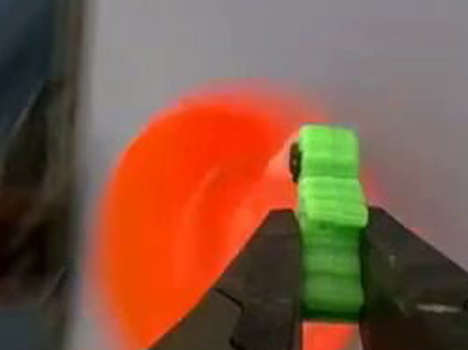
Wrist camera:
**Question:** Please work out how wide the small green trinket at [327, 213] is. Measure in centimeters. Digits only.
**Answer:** 1.1

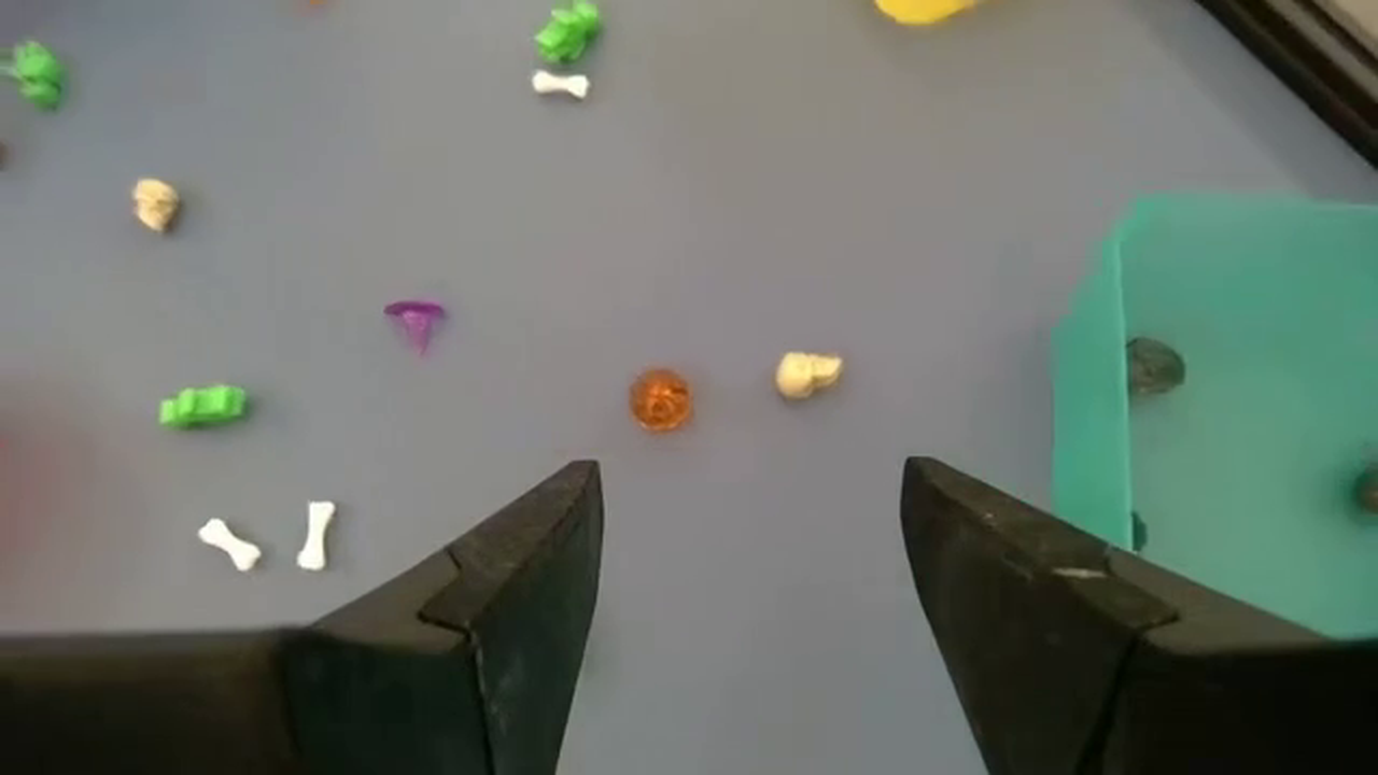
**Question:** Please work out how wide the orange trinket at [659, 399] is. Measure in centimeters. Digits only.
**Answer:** 2.3

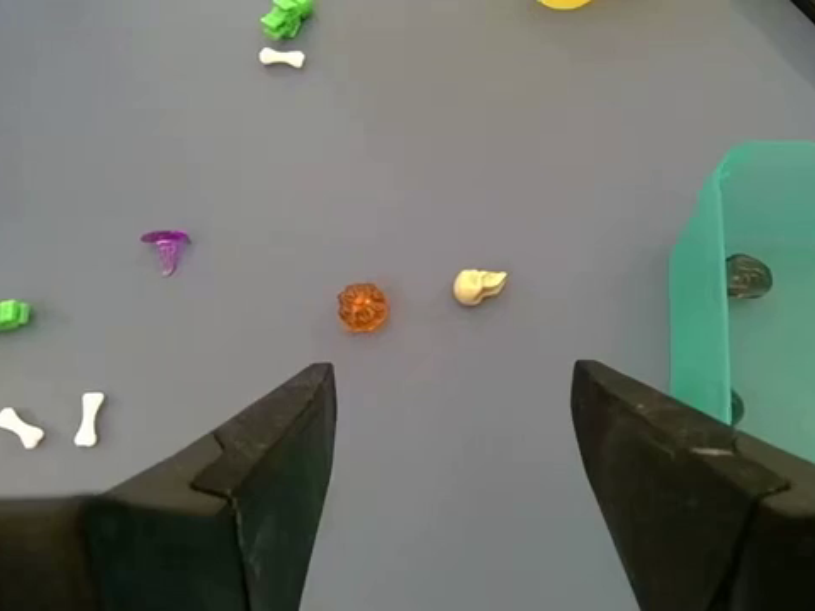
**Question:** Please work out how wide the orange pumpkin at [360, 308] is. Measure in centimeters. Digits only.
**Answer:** 2.4

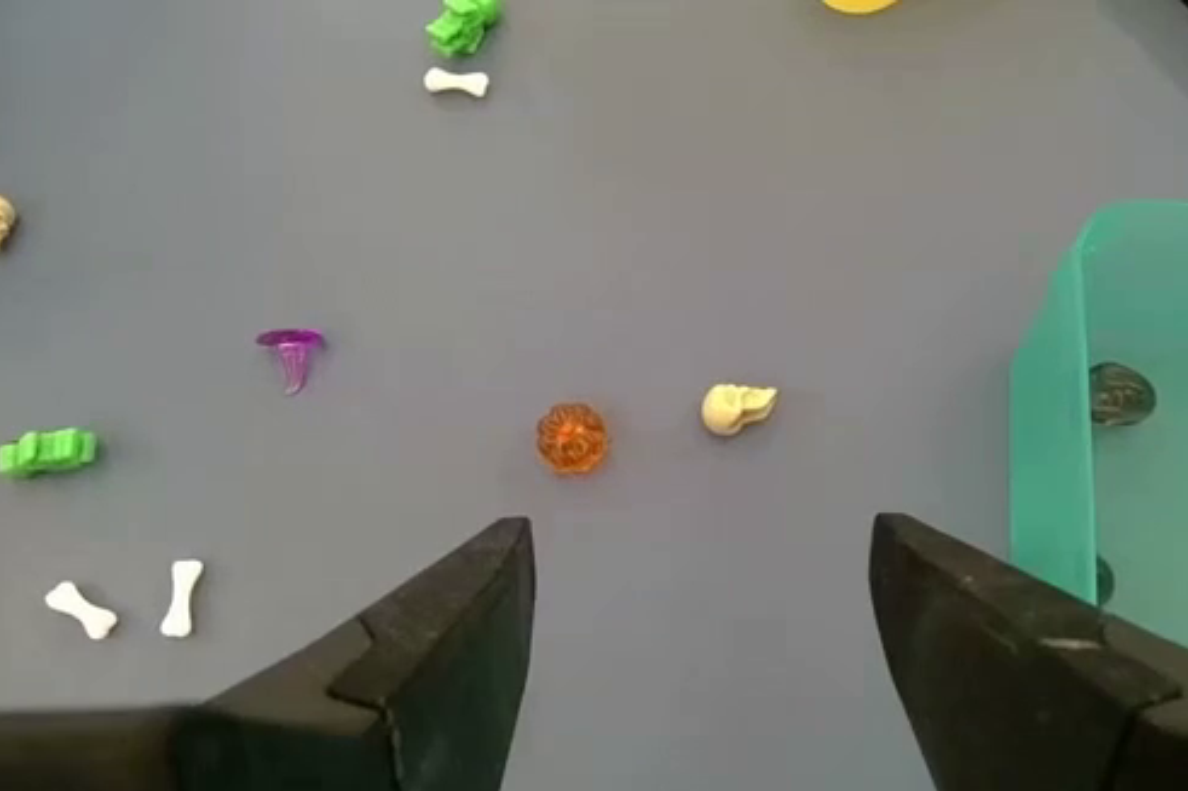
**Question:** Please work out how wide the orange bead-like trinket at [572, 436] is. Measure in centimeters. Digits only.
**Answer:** 2.3

